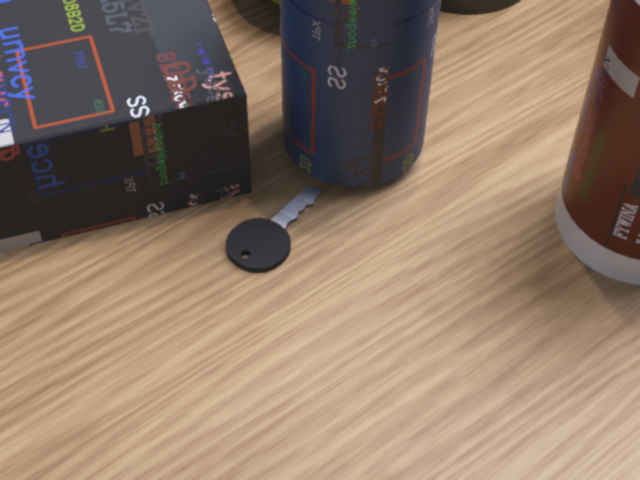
Prompt: Estimate how far from the lens the key at (267, 236) is. Roughly is fine.
Response: approximately 44 cm

Prompt: If I'm looking through this camera, how far away is the spot at pixel (19, 242)? Roughly is fine.
Response: approximately 44 cm

Prompt: Let me know the depth of the spot at pixel (540, 22). Roughly is fine.
Response: approximately 53 cm

Prompt: How far off is the spot at pixel (14, 37) from whoever took this picture? Roughly is fine.
Response: approximately 44 cm

Prompt: How far would I have to move to get from the spot at pixel (331, 60) to the spot at pixel (324, 113) in a straight line? Roughly is fine.
Response: approximately 3 cm

